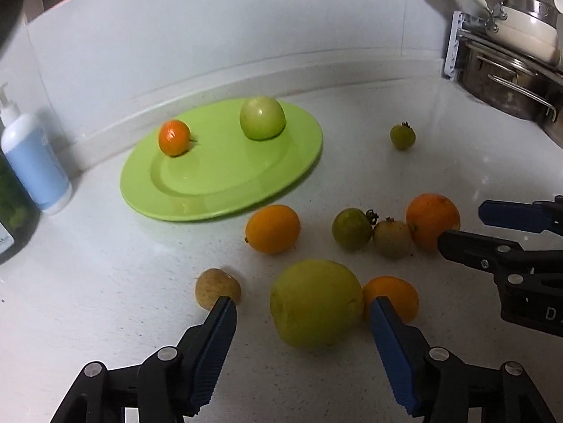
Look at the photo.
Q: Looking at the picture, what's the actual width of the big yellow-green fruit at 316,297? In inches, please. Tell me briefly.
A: The big yellow-green fruit at 316,297 is roughly 1.8 inches across.
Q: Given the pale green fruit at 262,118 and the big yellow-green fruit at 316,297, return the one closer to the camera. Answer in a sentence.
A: The pale green fruit at 262,118 and the big yellow-green fruit at 316,297 differ in depth, and the closer of them is the big yellow-green fruit.
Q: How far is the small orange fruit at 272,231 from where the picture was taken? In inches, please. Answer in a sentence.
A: The camera is separated from the small orange fruit at 272,231 by 6.9 inches.
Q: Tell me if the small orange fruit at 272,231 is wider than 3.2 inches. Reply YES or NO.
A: NO
